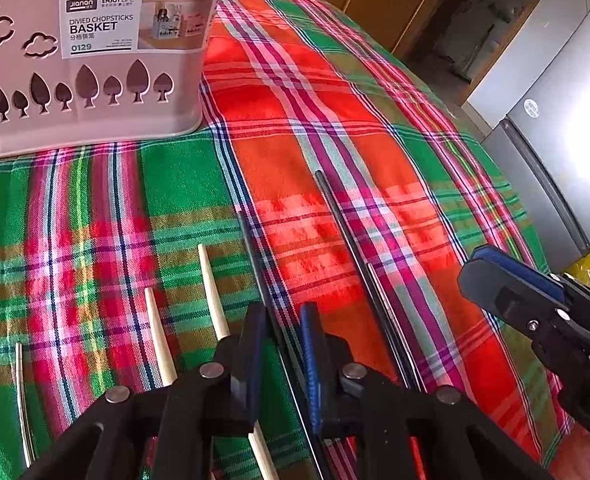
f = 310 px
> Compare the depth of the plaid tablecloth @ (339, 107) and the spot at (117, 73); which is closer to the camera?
spot at (117, 73)
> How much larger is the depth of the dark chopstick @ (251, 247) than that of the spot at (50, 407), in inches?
3
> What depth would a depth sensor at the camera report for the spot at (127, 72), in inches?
5
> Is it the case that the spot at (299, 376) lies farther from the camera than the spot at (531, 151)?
No.
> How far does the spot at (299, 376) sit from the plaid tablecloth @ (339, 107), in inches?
8
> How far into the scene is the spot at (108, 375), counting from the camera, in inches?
4
